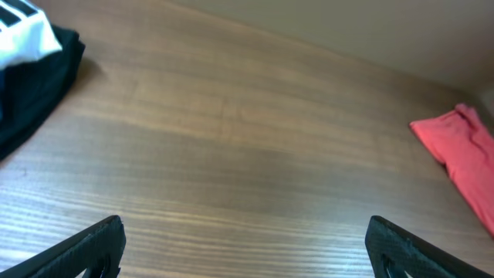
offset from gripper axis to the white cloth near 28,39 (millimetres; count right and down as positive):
[-300, -46]
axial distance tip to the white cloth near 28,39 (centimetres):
29.3
